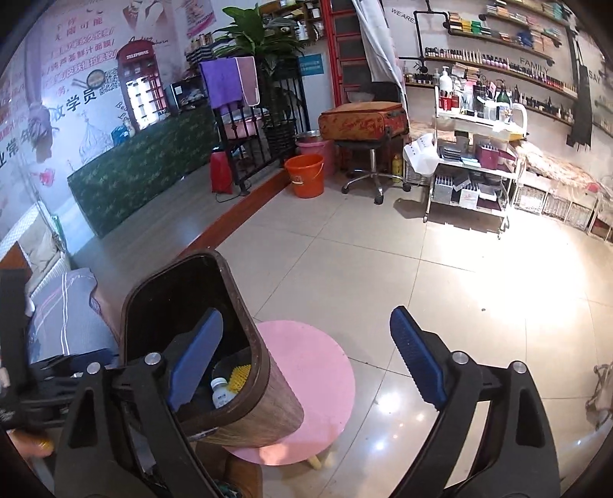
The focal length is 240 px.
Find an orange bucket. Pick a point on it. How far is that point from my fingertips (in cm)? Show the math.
Where the fingertips would meet: pixel (310, 314), depth ≈ 12.9 cm
Orange bucket: pixel (305, 168), depth ≈ 155.3 cm
Ahead = object depth − fingertip depth = 155.3 − 12.9 = 142.4 cm
Right of the fingertips ≈ -2.3 cm
Down from the fingertips ≈ -58.8 cm
Total distance = √(ahead² + right² + down²) = √(142.4² + (-2.3)² + (-58.8)²) = 154.1 cm
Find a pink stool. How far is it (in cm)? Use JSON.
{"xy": [318, 371], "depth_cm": 48.2}
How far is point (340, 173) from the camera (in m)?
1.972
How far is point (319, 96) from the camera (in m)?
1.851
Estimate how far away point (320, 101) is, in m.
1.882
